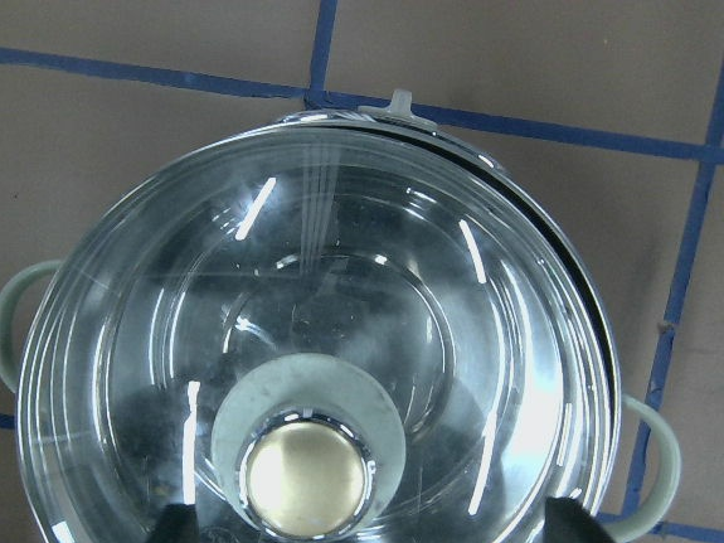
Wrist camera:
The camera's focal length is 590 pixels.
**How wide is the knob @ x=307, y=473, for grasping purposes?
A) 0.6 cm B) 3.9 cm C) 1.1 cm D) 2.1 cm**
B

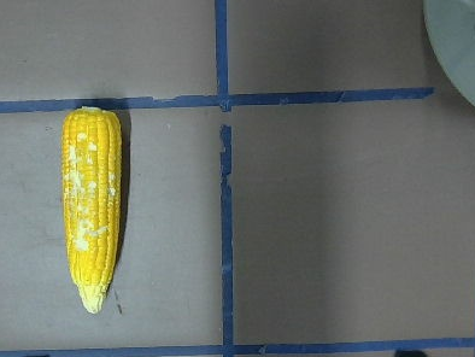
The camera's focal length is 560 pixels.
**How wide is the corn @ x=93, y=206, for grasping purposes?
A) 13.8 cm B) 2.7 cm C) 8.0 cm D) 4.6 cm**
D

